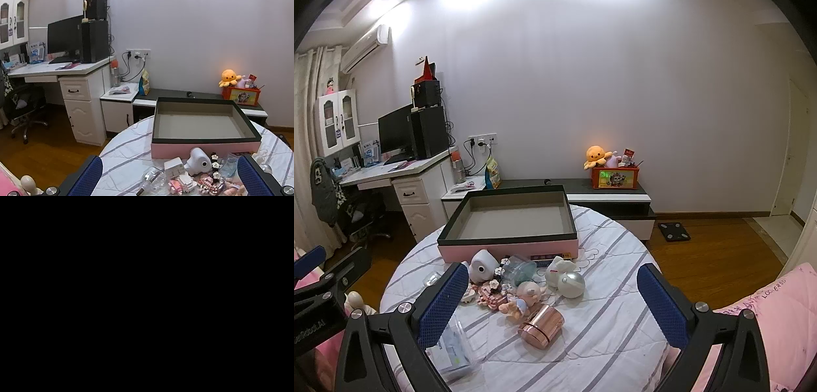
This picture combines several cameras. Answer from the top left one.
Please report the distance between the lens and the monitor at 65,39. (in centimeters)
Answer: About 133.6 cm.
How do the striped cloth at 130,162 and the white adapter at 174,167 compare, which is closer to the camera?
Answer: The white adapter.
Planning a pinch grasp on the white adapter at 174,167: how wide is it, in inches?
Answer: About 1.6 in.
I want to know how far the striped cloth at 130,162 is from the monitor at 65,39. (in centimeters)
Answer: About 161.6 cm.
